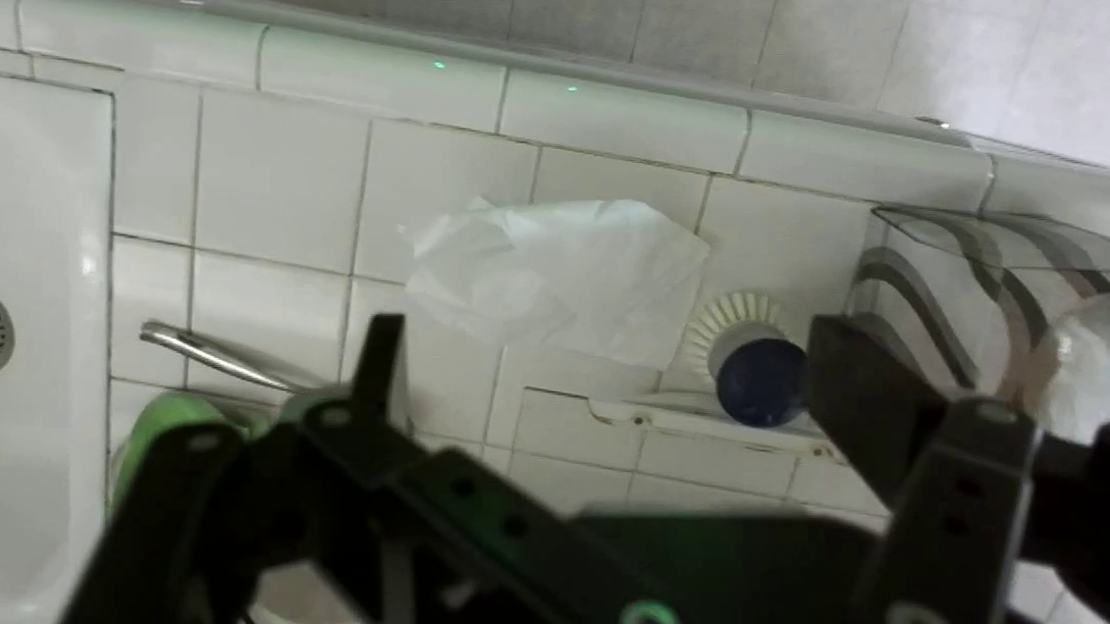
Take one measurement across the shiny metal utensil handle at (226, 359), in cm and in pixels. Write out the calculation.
Actual span: about 12.4 cm
Endpoints: (142, 326), (305, 391)
Span in the image = sqrt((305 - 142)^2 + (391 - 326)^2) = 175 px
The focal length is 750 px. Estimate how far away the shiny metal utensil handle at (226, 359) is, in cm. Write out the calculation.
Depth = focal length * actual span / span in the image = 750 * 12.4 / 175 = 53.1 cm
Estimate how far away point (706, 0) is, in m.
1.344
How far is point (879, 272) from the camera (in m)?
0.470
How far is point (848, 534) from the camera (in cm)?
9.3
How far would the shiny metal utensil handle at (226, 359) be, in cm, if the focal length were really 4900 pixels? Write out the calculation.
Depth = focal length * actual span / span in the image = 4900 * 12.4 / 175 = 347.2 cm
